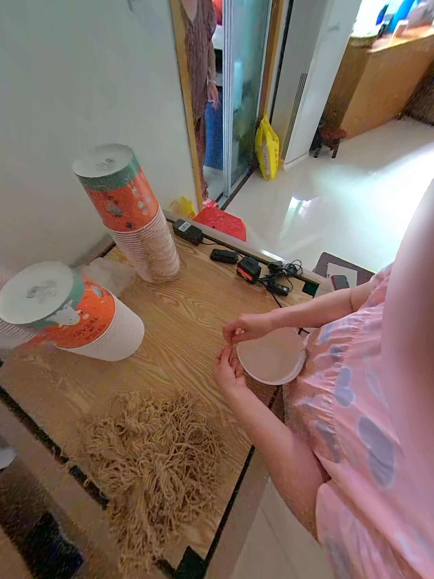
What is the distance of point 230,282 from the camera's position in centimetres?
71.4

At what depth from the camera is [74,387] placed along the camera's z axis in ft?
1.86

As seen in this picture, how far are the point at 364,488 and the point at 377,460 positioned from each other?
0.03 metres

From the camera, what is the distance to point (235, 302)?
673 mm

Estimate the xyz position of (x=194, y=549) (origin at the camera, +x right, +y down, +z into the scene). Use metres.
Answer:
(-0.047, 0.548, 0.399)

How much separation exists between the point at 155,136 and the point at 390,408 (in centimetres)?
133.9

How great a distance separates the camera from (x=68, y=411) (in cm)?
52.8

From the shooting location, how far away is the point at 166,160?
1173 millimetres

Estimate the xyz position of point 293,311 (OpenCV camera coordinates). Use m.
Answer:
(0.180, 0.051, 0.444)

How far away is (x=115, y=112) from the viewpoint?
32.82 inches

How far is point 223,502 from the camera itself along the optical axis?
0.43 metres

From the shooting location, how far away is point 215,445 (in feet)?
1.56

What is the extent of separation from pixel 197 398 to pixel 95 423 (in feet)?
0.90

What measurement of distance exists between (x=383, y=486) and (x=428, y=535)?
4.0 cm

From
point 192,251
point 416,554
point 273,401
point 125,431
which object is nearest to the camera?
point 416,554

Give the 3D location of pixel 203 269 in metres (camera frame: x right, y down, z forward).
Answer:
(-0.051, -0.078, 0.744)

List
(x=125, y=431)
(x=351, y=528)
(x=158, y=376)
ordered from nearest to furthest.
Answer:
(x=351, y=528)
(x=125, y=431)
(x=158, y=376)

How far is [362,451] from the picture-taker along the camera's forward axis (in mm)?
211

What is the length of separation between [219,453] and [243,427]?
84 millimetres

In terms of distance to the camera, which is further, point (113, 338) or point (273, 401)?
point (113, 338)

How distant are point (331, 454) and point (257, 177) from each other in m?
2.27

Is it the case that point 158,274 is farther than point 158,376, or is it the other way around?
point 158,274

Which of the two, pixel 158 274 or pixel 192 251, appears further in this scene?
pixel 192 251
